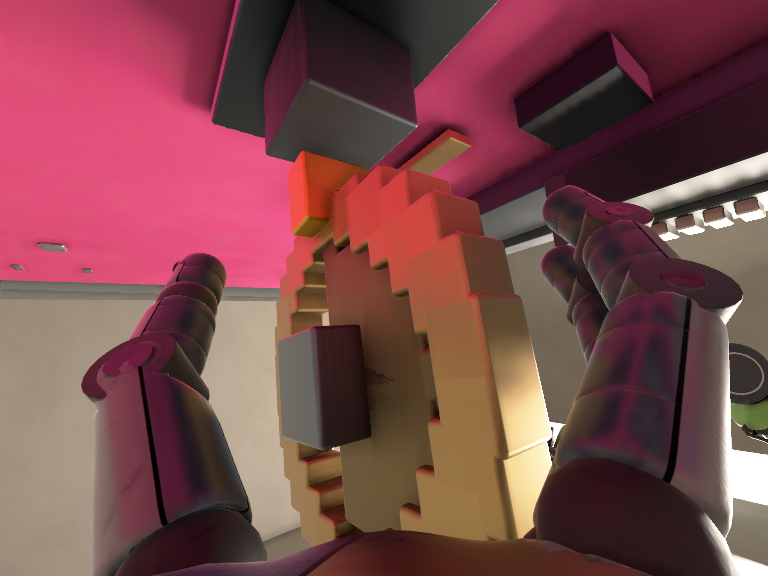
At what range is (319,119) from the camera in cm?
15.2

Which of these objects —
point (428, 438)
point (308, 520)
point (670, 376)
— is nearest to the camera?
point (670, 376)

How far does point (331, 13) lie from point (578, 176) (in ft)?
0.740

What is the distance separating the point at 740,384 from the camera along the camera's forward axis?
527 mm

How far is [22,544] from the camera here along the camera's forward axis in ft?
3.636

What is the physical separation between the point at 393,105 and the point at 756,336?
213.0 cm

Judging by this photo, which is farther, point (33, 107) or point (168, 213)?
point (168, 213)

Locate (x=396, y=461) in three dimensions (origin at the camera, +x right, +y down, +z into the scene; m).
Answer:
(0.004, 0.059, 0.111)

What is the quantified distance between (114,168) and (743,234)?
2.247 m

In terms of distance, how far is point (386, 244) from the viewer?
4.43 inches

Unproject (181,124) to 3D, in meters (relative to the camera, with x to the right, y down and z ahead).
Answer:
(-0.140, -0.113, 0.225)

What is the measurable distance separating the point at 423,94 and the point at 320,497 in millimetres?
242

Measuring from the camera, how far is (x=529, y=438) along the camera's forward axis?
7.9 centimetres

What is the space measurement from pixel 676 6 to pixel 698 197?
14.2cm

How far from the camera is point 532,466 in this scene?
0.262 ft

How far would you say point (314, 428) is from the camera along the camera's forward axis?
0.381 feet

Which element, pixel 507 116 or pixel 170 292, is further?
pixel 507 116

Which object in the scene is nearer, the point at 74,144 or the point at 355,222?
the point at 355,222

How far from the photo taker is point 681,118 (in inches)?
8.84

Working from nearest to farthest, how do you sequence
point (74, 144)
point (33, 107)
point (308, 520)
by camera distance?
point (308, 520) < point (33, 107) < point (74, 144)

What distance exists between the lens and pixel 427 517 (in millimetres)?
92

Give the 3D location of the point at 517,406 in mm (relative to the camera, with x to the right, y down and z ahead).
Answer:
(33, 29, 79)

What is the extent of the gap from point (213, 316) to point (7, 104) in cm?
22.9
